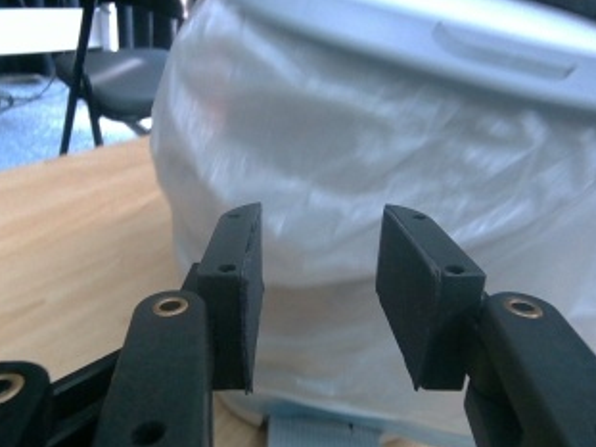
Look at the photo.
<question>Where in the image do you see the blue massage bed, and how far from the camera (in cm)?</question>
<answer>Not in the image</answer>
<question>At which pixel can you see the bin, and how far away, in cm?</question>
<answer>(414, 177), 12.4cm</answer>
